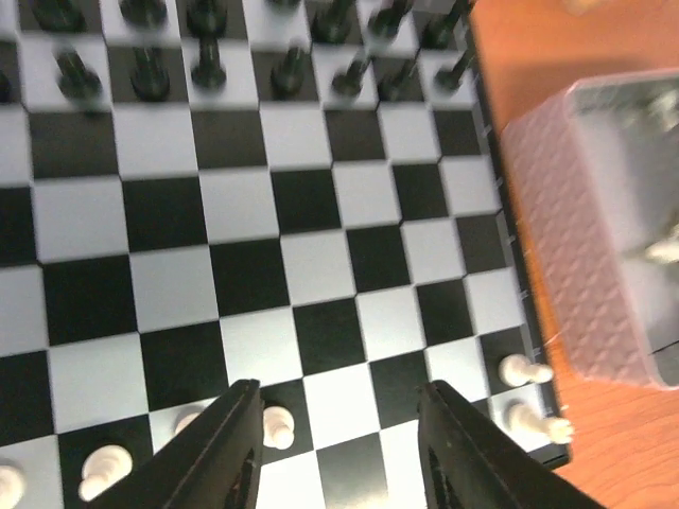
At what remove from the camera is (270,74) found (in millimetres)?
201

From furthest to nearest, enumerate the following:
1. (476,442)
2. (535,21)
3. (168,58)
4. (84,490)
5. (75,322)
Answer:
(535,21)
(168,58)
(75,322)
(84,490)
(476,442)

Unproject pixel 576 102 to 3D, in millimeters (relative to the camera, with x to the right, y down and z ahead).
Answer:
(155, -99, 264)

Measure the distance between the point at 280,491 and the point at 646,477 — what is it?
0.24 meters

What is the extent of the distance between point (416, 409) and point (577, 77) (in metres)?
0.26

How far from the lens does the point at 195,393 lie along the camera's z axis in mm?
168

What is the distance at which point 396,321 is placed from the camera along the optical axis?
0.662ft

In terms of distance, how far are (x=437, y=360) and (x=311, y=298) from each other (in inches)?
2.81

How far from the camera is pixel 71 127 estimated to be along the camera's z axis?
0.17 meters

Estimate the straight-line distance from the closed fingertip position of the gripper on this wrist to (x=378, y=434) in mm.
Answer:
107

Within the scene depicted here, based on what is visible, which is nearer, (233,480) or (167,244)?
(233,480)

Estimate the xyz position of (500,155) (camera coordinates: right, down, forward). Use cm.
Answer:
(9.6, -5.9, 24.2)

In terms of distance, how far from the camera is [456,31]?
0.25m

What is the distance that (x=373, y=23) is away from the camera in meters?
0.22

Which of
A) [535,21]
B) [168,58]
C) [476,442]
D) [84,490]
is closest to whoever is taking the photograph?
[476,442]

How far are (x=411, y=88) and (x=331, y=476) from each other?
0.20m

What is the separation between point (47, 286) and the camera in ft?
0.52

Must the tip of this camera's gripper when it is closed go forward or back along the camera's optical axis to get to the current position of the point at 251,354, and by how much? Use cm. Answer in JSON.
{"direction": "forward", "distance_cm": 8.2}

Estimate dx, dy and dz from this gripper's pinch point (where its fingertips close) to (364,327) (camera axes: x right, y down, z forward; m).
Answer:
(0.012, -0.001, 0.101)

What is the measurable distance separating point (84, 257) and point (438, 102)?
0.19 meters

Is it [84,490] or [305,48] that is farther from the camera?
[305,48]

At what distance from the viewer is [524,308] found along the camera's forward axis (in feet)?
0.75

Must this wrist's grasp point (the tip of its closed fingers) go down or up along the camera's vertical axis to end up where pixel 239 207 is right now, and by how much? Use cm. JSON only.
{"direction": "up", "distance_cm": 5.6}

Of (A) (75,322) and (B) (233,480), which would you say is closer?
(B) (233,480)

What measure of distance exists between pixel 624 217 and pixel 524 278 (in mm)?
117

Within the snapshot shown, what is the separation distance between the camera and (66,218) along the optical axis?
0.535ft

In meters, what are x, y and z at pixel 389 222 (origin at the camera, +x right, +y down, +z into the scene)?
(0.027, -0.017, 0.210)
